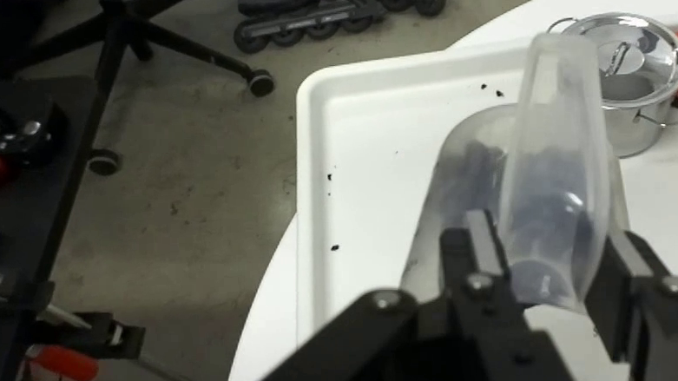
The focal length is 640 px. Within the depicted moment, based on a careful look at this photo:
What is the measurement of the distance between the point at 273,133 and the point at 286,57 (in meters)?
0.236

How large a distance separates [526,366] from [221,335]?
1.247 m

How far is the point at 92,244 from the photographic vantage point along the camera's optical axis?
1471mm

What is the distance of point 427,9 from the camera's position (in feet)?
5.200

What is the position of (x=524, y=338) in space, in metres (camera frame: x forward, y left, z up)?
(0.101, -0.030, -0.024)

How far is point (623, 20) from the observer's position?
1.518ft

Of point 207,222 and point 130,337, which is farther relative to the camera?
point 207,222

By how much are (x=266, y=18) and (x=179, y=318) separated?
760 millimetres

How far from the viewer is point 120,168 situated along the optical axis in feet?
5.146

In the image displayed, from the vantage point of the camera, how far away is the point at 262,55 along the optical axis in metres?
1.671

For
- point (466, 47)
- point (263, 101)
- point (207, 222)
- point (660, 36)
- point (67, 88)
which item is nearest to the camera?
point (660, 36)

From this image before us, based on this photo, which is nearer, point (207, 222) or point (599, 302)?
point (599, 302)

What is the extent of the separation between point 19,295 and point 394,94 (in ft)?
1.076

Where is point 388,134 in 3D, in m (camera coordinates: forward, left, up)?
(0.551, -0.043, 0.049)

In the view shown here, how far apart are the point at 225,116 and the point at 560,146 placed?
1470mm

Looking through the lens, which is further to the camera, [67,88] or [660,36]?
[67,88]

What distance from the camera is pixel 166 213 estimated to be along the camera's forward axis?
4.833 ft

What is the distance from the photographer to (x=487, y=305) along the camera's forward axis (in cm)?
11.9

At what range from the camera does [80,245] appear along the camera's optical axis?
147.9 cm

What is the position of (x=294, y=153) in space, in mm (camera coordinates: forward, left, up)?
(1486, 99, 86)

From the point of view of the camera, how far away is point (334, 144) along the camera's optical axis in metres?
0.556

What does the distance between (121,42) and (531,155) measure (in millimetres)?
1504

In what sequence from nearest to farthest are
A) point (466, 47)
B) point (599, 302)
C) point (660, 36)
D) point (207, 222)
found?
point (599, 302)
point (660, 36)
point (466, 47)
point (207, 222)
